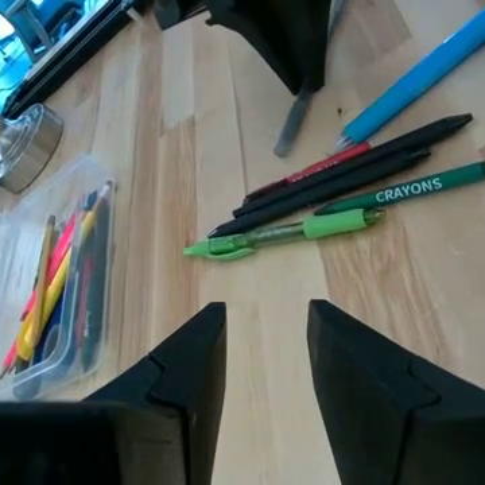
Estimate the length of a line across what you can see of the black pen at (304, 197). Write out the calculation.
Real size: about 14.4 cm
Edge pixels: (209, 235), (428, 149)
Size in pixels = sqrt((428 - 209)^2 + (235 - 149)^2) = 235 px
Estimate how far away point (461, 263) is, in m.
0.192
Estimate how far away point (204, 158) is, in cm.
35.3
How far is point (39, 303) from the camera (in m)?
0.371
